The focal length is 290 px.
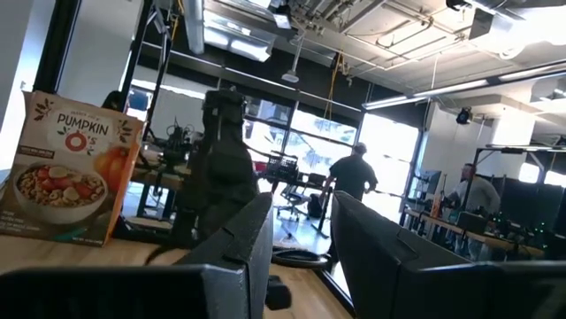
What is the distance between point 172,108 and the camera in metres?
3.542

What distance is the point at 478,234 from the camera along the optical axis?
10.338 feet

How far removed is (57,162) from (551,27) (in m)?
3.492

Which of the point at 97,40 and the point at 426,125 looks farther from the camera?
the point at 426,125

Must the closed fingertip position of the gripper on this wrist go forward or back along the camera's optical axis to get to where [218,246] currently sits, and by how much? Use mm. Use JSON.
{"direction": "back", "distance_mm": 43}

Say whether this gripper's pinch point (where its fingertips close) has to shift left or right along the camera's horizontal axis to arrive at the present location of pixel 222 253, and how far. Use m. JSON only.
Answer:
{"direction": "left", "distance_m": 0.024}

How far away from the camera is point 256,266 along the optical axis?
6.7 cm

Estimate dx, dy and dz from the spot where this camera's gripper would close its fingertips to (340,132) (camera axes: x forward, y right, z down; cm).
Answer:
(510.2, 102.9, -53.3)

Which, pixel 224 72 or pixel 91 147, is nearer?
pixel 91 147

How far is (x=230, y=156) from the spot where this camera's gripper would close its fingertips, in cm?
30.5

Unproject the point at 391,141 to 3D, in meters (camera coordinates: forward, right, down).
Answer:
(5.253, 1.990, -0.358)

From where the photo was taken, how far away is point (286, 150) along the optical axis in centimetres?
507.7

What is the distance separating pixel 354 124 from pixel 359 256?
17.535ft

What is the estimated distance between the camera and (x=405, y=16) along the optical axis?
3346mm

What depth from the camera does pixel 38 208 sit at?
1.763ft

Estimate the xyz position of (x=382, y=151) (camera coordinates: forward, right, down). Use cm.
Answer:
(524.2, 182.3, -16.4)

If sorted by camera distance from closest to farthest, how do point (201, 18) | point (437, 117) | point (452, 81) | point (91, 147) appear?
point (91, 147)
point (201, 18)
point (452, 81)
point (437, 117)

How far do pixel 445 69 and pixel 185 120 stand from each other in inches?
145.85

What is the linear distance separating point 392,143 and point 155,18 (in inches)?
173.65

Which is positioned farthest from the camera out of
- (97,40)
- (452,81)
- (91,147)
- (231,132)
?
(452,81)

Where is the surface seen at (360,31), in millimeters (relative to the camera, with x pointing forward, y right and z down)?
(3853, 1048, -1742)

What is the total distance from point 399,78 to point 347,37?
4.227ft

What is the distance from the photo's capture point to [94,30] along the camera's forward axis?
2853 millimetres

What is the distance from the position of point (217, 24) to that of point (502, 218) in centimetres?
429.6

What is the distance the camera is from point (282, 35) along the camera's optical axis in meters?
4.048

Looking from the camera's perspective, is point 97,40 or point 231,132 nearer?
point 231,132

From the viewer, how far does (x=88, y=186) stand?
0.553 m
